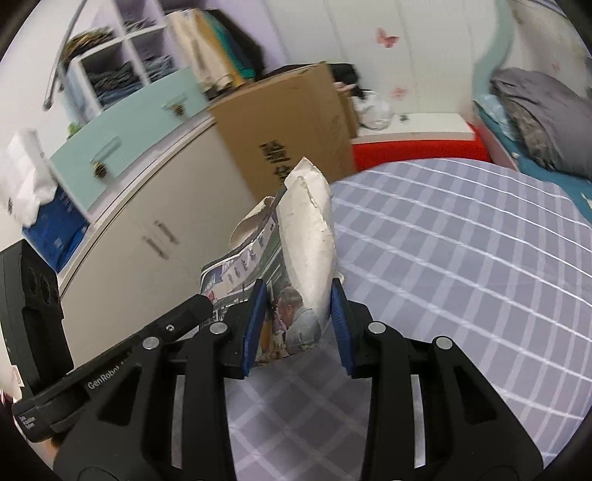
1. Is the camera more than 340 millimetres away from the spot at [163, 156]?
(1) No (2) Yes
2
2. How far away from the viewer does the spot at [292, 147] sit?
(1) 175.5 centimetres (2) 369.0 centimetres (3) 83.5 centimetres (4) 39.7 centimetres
3
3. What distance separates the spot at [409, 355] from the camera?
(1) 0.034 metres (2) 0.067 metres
2
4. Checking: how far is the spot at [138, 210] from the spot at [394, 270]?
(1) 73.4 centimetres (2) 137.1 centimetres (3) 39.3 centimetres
1
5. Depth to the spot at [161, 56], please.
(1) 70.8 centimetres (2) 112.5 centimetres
1
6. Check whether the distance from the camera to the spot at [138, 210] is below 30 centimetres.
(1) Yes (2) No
2
